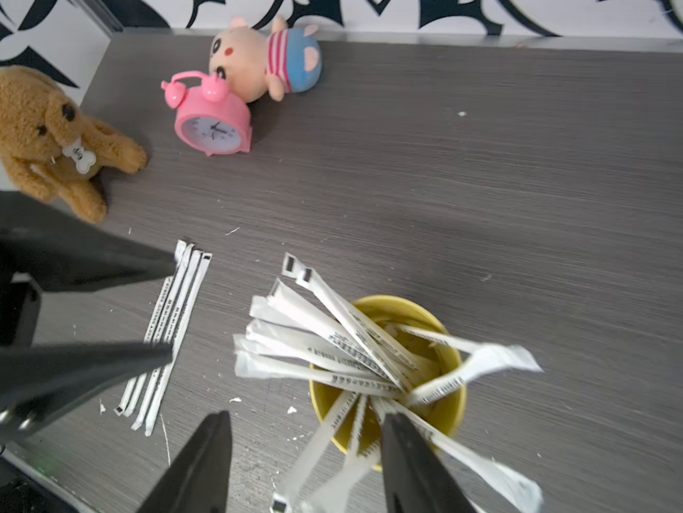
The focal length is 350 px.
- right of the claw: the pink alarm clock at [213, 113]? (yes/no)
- no
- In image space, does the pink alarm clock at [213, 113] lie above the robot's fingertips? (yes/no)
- yes
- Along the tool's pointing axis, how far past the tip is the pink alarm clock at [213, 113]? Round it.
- 17 in
